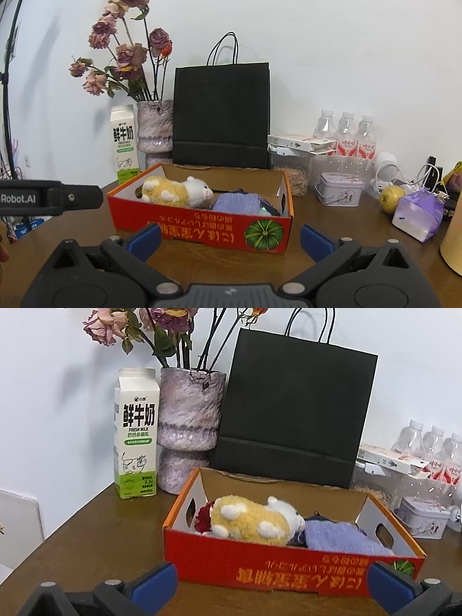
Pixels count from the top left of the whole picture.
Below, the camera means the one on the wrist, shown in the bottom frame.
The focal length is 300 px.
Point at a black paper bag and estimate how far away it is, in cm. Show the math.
Pixel: (294, 408)
Opposite edges: (225, 396), (363, 426)
Size in the image = √((363 − 225)² + (426 − 396)²) = 141 px
Physical size ≈ 25.0 cm
Depth = focal length × physical size ÷ size in the image = 300 × 25.0 ÷ 141 = 53.2 cm
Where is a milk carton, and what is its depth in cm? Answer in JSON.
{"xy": [136, 434], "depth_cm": 47.4}
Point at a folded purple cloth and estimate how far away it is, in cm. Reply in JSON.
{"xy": [342, 538], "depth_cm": 41.9}
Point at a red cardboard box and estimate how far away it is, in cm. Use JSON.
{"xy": [274, 568], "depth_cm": 33.0}
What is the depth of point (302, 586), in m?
0.34
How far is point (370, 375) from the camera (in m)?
0.47
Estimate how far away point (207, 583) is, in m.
0.34
